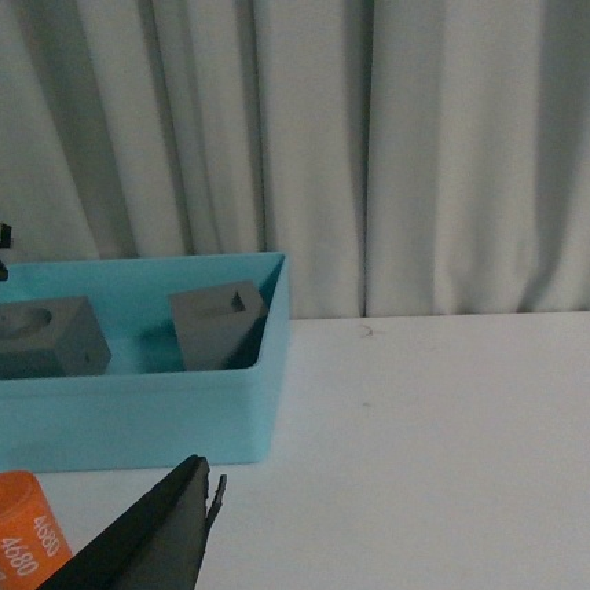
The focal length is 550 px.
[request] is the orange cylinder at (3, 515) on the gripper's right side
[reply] No.
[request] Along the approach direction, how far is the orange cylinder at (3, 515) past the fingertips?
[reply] 15.3 cm.
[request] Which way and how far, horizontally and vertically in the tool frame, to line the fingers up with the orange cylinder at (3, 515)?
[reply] 22.6 cm to the left / 18.7 cm down.
